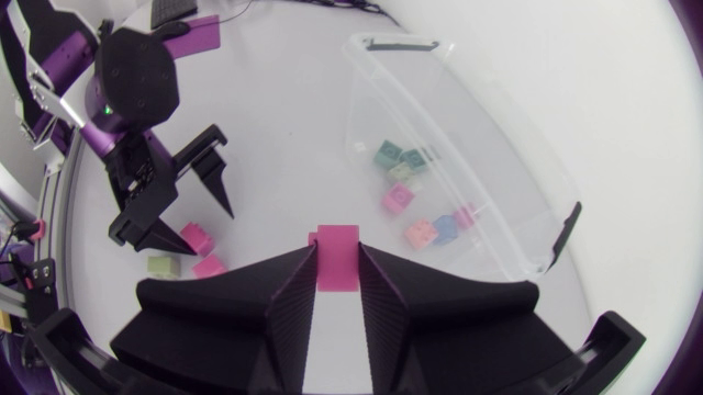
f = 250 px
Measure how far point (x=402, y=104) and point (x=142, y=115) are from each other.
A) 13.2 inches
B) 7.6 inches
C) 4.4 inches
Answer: B
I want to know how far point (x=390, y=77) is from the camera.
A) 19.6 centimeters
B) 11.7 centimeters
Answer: A
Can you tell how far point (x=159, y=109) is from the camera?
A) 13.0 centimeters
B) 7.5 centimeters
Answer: A
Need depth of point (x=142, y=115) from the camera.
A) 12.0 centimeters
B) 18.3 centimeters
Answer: A
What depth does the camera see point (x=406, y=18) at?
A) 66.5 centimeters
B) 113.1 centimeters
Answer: A
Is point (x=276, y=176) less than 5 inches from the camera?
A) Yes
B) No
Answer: B
